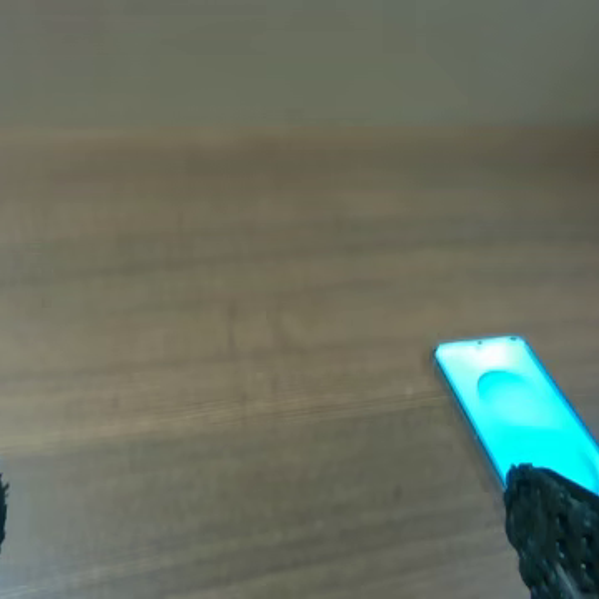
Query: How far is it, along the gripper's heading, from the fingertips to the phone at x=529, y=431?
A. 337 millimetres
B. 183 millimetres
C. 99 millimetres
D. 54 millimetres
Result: B. 183 millimetres
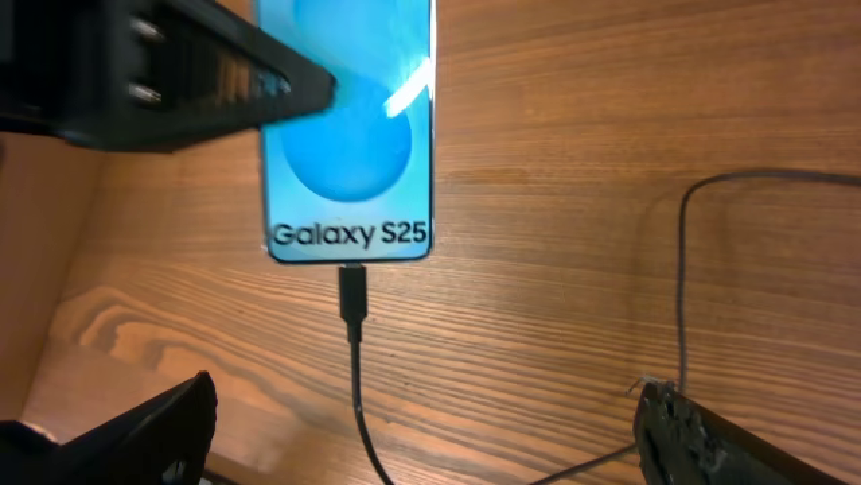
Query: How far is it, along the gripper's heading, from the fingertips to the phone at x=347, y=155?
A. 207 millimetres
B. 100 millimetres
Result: B. 100 millimetres
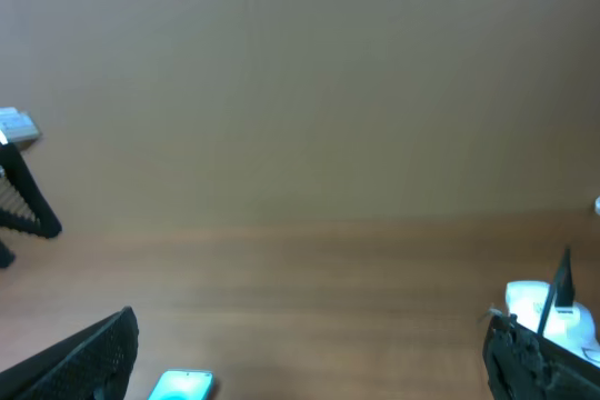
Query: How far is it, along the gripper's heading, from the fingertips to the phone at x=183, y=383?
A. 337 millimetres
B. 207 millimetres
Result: B. 207 millimetres
